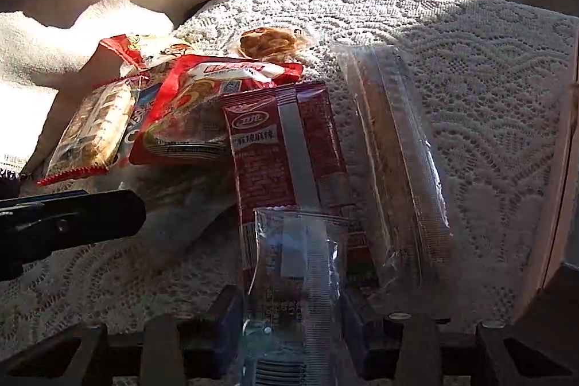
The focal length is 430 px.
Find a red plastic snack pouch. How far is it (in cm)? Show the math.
Position in the image: (288, 162)
Endpoints: (237, 197), (348, 183)
Size in pixels = sqrt((348 - 237)^2 + (197 - 183)^2) = 112 px
Real size: about 5.6 cm
Distance from the camera = focal length * real size / size in pixels = 430 * 5.6 / 112 = 21.5 cm
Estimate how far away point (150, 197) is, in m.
0.230
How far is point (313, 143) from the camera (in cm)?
22.1
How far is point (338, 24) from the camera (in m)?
0.336
